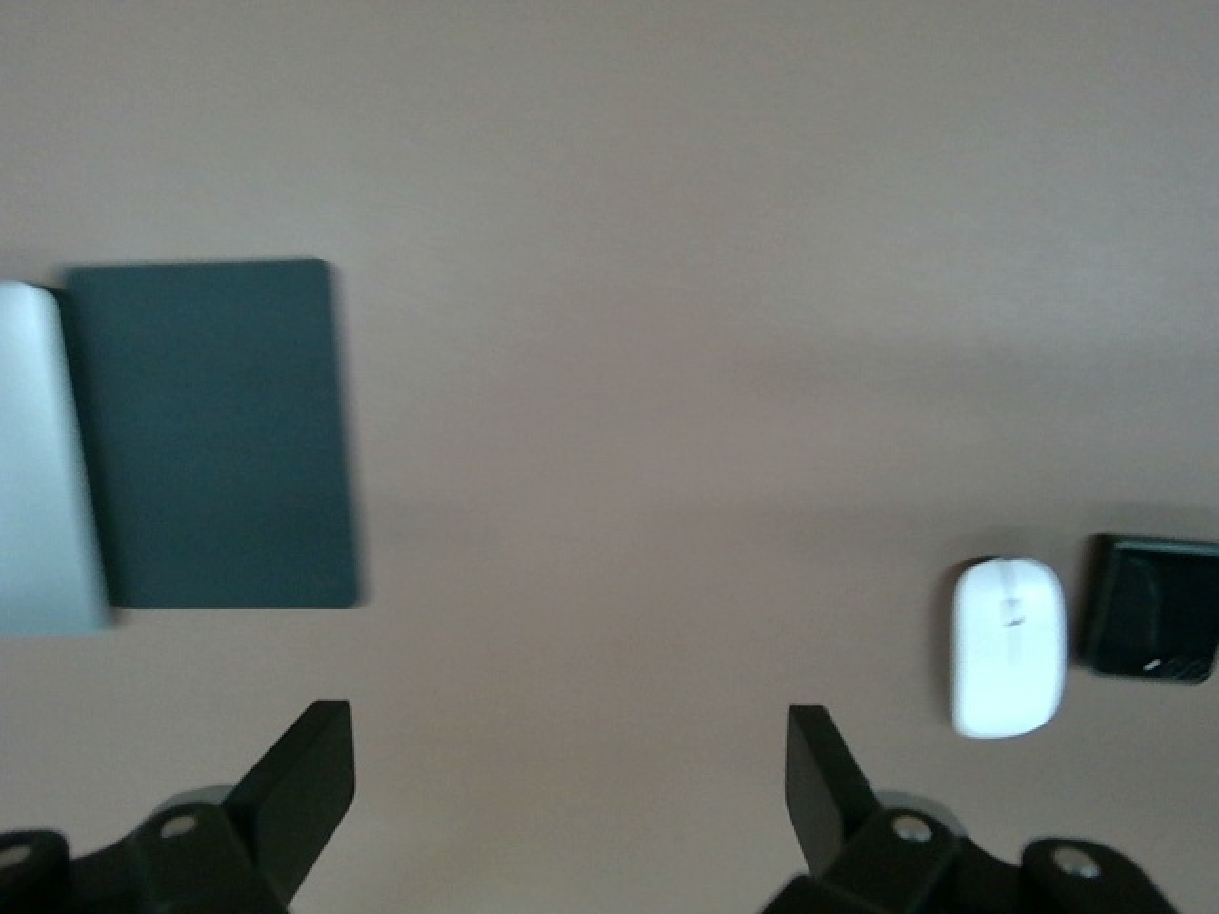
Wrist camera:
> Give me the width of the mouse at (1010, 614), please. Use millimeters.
I'd say 63mm.
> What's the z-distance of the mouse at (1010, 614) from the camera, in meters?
About 0.419m.
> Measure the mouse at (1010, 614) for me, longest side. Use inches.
close to 4.3in
